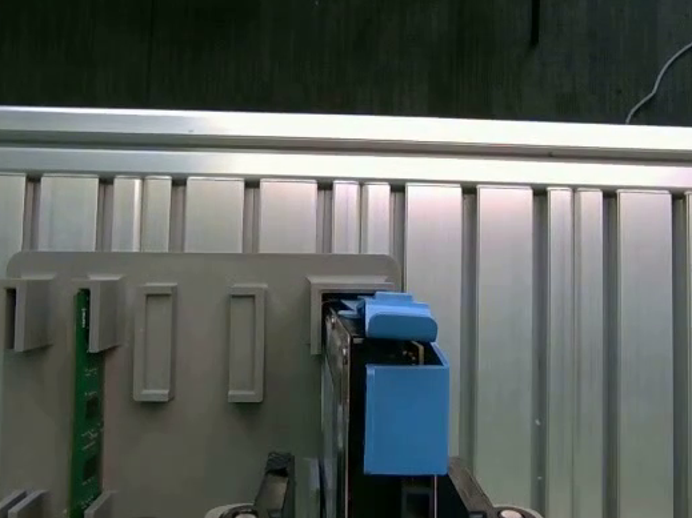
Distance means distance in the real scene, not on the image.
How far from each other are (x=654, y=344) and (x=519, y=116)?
93.8 centimetres

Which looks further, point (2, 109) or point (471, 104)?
point (471, 104)

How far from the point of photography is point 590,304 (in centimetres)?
29.4

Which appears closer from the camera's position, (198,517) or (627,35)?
(198,517)

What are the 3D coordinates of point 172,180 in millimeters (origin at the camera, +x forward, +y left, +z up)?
(285, 95, 43)

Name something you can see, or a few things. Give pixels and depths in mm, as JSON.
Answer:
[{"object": "grey holder plate", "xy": [192, 454], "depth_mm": 271}, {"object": "green circuit strip", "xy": [84, 416], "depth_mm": 252}, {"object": "disk", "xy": [406, 416], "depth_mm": 127}]

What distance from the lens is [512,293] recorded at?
29.2 centimetres

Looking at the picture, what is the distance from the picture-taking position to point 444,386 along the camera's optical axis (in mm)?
129

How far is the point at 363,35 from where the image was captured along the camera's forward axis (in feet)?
3.684

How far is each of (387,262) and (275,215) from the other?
2.59 inches

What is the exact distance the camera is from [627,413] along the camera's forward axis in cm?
29.3

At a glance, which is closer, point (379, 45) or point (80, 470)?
point (80, 470)

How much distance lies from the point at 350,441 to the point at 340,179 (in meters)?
0.183

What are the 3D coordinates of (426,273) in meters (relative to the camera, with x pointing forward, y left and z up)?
(0.289, -0.043, -0.008)

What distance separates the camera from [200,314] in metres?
0.273

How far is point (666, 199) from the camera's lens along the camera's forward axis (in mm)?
298

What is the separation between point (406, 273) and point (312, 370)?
0.237 feet

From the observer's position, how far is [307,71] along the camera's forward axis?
3.640 feet
